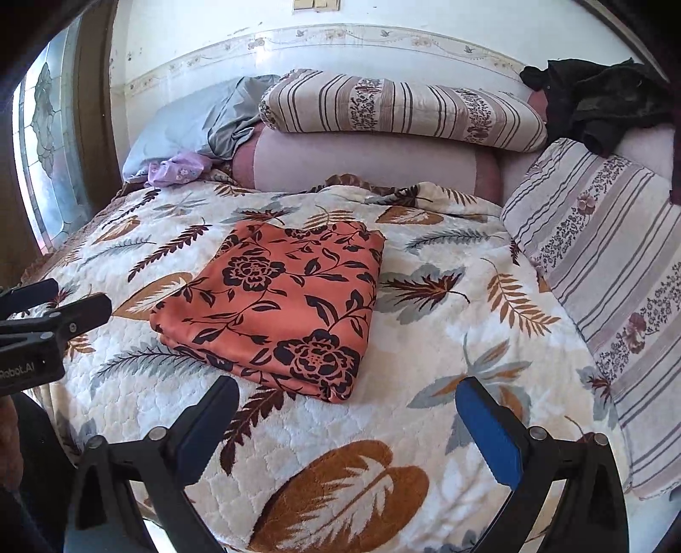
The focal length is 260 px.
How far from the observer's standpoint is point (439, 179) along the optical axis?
1.972 feet

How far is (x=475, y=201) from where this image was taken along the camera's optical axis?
0.58 metres

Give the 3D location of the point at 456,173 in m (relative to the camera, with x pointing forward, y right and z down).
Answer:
(0.592, 0.291, -0.333)

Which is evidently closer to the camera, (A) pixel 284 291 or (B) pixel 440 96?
(A) pixel 284 291

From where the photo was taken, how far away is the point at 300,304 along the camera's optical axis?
0.28 m

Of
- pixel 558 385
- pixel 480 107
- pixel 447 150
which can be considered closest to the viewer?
pixel 558 385

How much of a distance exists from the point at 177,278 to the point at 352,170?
19.15 inches

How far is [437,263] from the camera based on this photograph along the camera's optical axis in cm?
43.7

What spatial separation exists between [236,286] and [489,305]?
36.6cm

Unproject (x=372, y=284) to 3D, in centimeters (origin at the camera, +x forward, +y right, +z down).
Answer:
(31.3, 3.1, -1.7)

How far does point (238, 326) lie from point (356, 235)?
0.22m

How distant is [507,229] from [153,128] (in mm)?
1258

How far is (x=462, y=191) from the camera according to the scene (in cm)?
60.6

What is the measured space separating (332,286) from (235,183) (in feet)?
1.91

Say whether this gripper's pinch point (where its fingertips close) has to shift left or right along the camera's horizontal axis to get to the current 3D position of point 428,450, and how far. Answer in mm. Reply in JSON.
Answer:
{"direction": "right", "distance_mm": 75}

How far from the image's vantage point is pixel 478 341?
322 mm

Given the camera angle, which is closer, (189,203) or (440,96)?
(440,96)

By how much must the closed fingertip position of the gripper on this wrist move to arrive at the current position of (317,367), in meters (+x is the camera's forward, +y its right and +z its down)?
(0.092, -0.026, 0.023)

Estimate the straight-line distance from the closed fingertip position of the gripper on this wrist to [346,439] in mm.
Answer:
123

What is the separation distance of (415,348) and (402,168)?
498 mm

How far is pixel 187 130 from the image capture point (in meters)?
0.61

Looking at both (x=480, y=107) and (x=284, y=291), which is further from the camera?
(x=480, y=107)

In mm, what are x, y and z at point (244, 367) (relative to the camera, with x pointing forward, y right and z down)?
(242, -102, 68)

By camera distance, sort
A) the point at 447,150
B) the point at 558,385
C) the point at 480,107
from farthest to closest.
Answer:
the point at 447,150, the point at 480,107, the point at 558,385

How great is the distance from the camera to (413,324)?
1.076 ft

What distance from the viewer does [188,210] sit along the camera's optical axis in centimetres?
56.5

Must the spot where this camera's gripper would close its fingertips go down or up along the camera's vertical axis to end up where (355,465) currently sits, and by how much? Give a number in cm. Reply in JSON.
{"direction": "down", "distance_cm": 10.8}
